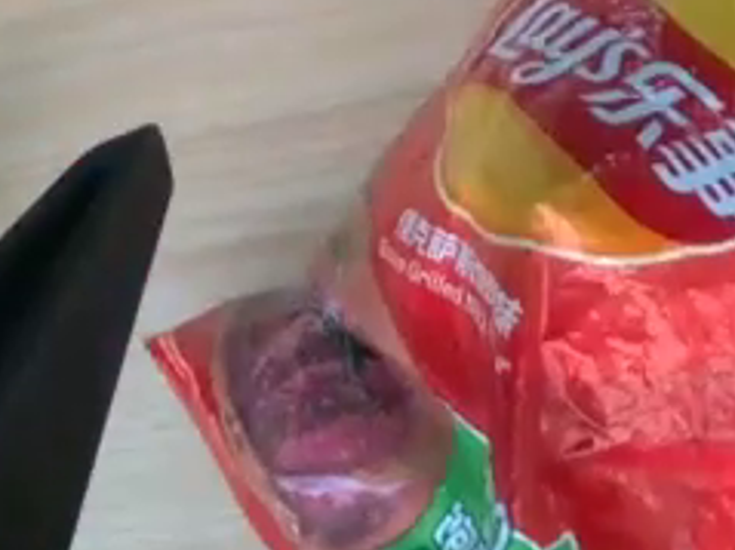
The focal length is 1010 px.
pixel (69, 422) vs pixel (309, 62), which is further away

Pixel (309, 62)

Distance of pixel (699, 62) from the lens? A rough figure will do.

171 mm

Quick one: depth of pixel (133, 419)? A rough figure will do.

293 mm

How far away does pixel (604, 158) sit from the point where this was shot? A rough figure will do.

168 mm

what is distance of pixel (19, 477) to the camera
A rough figure will do.

88 mm

distance from camera to pixel (567, 87)? A rough figure will do.

178 mm

